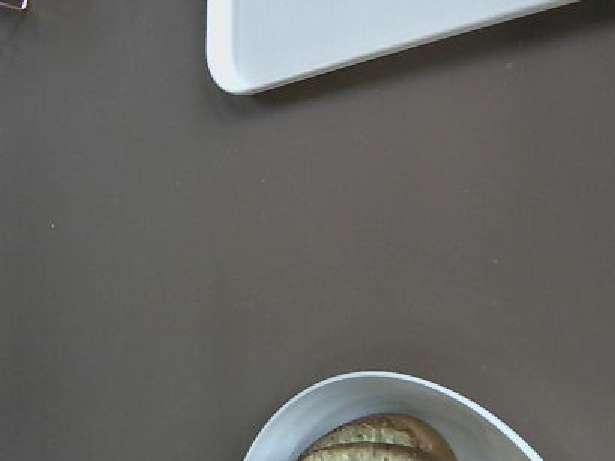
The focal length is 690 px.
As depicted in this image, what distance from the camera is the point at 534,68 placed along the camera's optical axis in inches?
11.27

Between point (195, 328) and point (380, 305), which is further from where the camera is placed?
point (195, 328)

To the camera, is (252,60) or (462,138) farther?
(252,60)

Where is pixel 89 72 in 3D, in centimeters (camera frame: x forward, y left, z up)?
(52.9, 16.4, 11.9)

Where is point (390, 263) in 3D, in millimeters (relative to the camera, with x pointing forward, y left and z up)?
(329, -40, -16)

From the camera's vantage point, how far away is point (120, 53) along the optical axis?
1.643ft

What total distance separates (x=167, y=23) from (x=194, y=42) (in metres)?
0.035

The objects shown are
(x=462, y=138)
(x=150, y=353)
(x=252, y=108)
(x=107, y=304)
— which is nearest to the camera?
(x=462, y=138)

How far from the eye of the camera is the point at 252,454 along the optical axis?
0.344m

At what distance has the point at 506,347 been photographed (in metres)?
0.287

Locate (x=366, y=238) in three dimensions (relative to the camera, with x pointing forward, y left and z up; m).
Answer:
(0.340, -0.029, -0.004)

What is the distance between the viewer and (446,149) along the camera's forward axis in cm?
31.3

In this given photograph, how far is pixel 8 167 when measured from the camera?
1.990ft

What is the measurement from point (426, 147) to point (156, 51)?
9.21 inches

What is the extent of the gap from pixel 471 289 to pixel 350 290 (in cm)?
6.7

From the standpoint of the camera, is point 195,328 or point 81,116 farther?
point 81,116

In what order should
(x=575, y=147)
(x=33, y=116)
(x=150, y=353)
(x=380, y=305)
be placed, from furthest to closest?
(x=33, y=116)
(x=150, y=353)
(x=380, y=305)
(x=575, y=147)

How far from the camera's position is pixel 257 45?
401 mm

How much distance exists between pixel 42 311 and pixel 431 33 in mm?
383

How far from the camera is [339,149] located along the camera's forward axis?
35.5 centimetres

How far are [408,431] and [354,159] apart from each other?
134mm

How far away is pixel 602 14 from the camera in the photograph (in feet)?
0.882

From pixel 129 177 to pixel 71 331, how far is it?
4.94 inches
